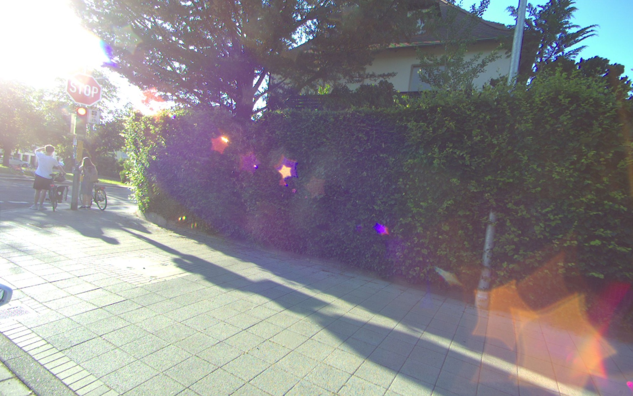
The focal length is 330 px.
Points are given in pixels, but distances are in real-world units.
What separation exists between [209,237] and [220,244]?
775 millimetres

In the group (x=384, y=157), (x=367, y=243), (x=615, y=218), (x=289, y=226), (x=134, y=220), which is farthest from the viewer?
(x=134, y=220)

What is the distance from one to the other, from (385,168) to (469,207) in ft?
4.68

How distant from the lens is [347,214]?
586cm

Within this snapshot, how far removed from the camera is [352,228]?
19.0ft

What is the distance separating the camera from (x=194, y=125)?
7.63 m

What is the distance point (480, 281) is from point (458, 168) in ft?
5.40

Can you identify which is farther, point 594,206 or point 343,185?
point 343,185

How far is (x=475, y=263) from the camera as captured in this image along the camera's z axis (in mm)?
4816

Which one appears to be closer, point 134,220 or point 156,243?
point 156,243

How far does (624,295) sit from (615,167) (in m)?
1.70

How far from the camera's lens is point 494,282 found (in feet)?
15.6

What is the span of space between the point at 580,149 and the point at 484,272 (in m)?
1.96

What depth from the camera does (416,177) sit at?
17.1ft

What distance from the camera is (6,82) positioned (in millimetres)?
25098

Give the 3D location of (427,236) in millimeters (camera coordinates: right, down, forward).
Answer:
(1748, 452, 5176)

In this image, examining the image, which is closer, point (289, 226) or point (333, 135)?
point (333, 135)

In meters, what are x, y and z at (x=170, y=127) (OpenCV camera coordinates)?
(-3.57, -1.86, 7.90)

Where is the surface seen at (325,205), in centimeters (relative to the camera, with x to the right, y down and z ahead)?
(15, -3, 610)

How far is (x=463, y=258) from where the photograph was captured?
4919mm

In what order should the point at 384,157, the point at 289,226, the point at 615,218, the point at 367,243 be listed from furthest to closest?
the point at 289,226
the point at 367,243
the point at 384,157
the point at 615,218

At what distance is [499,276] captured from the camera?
15.1 feet

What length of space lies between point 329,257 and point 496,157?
3.21 m
